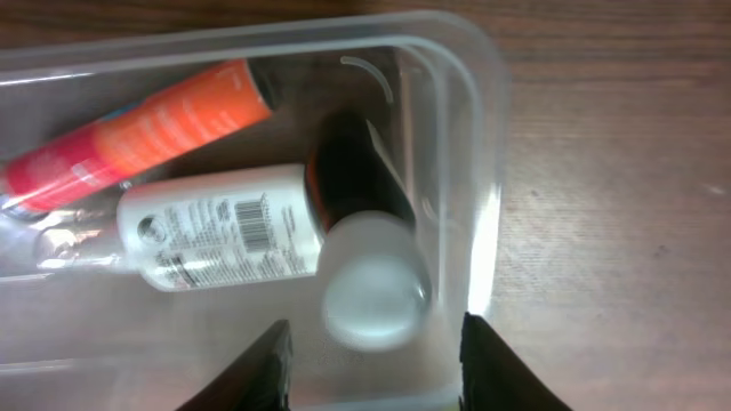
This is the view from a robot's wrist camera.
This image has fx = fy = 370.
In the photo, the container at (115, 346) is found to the left of the gripper.
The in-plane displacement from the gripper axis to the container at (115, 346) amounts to 172 mm left and 125 mm down.
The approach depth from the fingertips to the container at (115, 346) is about 118 mm.
